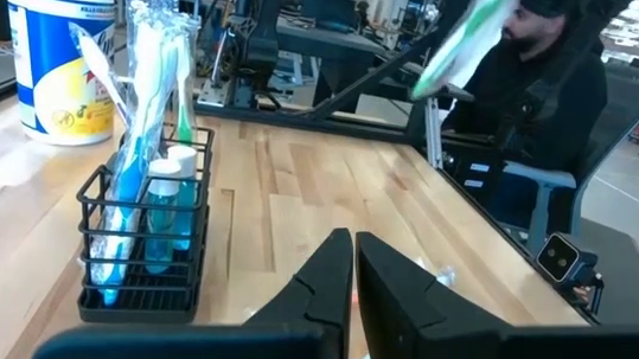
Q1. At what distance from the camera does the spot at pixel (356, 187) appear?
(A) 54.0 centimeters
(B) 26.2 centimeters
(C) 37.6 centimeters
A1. A

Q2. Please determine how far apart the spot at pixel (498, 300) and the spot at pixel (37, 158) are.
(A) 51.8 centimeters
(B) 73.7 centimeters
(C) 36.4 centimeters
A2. A

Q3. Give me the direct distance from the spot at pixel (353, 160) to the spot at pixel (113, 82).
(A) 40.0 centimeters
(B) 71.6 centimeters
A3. A

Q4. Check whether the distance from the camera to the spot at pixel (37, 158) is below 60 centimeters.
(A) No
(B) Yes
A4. B

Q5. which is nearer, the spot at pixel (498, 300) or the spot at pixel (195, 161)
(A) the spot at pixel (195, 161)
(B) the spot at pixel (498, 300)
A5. A

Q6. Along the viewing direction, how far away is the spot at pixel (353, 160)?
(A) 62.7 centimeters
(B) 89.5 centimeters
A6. A

